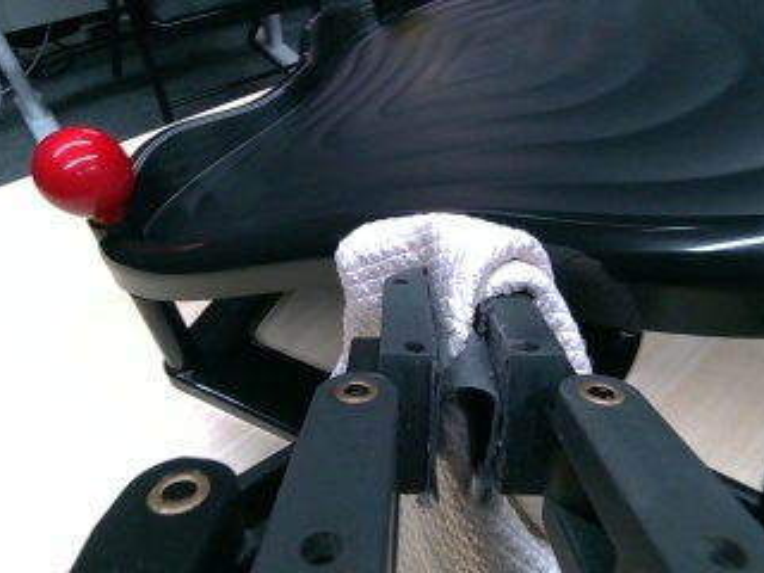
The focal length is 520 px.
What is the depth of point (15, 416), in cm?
26.7
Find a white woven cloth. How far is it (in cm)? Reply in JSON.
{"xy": [485, 261], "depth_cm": 10.0}
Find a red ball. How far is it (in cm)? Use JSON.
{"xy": [82, 168], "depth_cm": 17.4}
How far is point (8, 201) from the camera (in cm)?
36.9
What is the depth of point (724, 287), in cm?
11.9
